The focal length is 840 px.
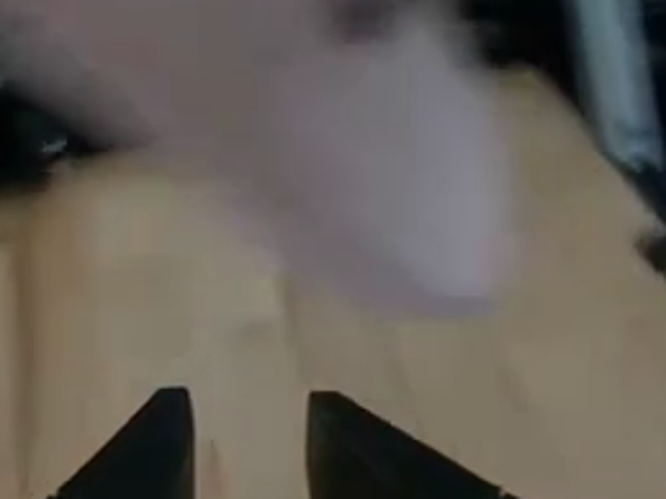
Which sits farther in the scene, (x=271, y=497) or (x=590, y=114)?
(x=590, y=114)

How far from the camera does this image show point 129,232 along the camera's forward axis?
0.475 metres

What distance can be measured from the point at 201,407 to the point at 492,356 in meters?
0.138

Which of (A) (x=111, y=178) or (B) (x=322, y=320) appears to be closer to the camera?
(B) (x=322, y=320)

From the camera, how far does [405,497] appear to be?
7.6cm

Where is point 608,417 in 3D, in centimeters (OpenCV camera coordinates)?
(11.6, 7.3, 38.2)

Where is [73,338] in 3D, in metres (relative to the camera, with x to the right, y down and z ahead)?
(-0.136, 0.046, 0.418)

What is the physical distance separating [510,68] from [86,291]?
311mm

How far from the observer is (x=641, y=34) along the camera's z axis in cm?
57.2

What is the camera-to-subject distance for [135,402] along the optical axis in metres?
0.389

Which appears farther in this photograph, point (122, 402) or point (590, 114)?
point (590, 114)

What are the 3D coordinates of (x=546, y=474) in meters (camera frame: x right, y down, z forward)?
(0.086, 0.094, 0.362)

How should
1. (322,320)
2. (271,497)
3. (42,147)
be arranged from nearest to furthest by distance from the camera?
(271,497), (322,320), (42,147)

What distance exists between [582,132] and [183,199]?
236 mm

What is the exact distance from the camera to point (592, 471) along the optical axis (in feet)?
1.192

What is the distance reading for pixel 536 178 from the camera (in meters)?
0.496

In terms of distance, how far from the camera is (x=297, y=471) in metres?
0.363

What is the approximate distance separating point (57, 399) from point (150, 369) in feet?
0.158

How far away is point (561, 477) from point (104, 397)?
0.207 m

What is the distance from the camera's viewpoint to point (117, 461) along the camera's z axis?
7.9cm

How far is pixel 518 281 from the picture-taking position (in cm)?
44.0

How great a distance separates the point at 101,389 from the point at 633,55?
34.8 cm

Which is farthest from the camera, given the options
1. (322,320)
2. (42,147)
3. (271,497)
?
(42,147)
